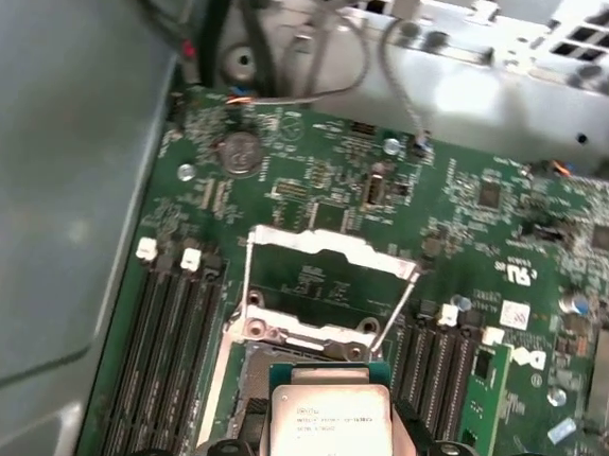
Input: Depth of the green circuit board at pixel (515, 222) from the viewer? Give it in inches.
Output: The depth is 8.0 inches.
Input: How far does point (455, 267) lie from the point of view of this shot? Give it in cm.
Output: Approximately 20.0 centimetres.
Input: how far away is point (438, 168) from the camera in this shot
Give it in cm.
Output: I'd estimate 20.6 centimetres.
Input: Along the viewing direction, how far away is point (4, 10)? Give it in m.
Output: The depth is 0.101 metres.
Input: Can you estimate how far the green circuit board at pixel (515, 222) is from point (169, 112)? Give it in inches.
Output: It's about 6.9 inches.
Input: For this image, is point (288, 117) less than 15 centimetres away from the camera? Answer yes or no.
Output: no
